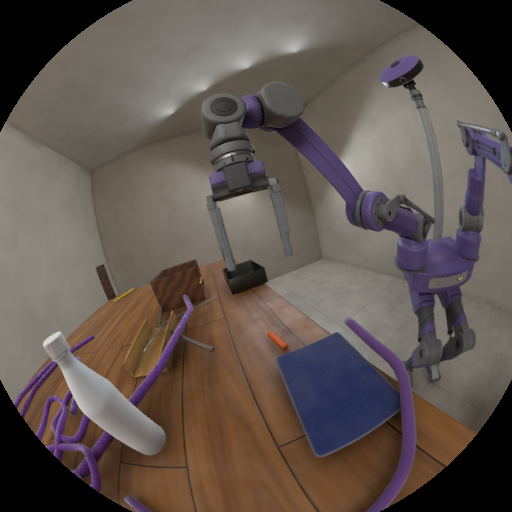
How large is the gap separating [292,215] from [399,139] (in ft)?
6.284

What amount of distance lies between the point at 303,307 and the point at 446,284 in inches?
54.76

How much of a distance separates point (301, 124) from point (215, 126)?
6.94 inches

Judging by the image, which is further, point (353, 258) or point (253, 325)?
point (353, 258)

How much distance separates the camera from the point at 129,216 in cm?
188.0

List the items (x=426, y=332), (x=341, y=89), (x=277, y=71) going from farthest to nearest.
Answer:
1. (x=341, y=89)
2. (x=277, y=71)
3. (x=426, y=332)

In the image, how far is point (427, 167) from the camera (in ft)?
2.656

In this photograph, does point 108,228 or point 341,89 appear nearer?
point 341,89

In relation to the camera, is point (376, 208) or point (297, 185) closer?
point (376, 208)

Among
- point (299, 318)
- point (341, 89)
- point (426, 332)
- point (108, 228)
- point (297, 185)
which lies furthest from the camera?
point (297, 185)

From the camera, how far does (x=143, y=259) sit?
6.652 feet

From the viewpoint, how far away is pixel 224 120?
0.186 metres

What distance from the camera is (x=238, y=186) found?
0.668ft

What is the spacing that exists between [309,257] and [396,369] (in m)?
2.808

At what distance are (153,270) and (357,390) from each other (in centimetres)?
250.0

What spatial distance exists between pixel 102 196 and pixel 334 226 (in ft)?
11.564

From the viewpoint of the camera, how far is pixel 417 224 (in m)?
0.394

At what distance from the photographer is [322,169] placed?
0.988 ft

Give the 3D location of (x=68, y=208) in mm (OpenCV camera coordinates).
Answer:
(-2186, -554, 1065)

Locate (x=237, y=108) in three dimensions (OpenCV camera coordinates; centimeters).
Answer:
(-2.7, -21.7, 18.5)

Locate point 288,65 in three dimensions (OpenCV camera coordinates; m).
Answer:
(0.333, -1.949, 0.936)

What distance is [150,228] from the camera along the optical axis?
200.8cm

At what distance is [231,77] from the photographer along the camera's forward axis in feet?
3.438
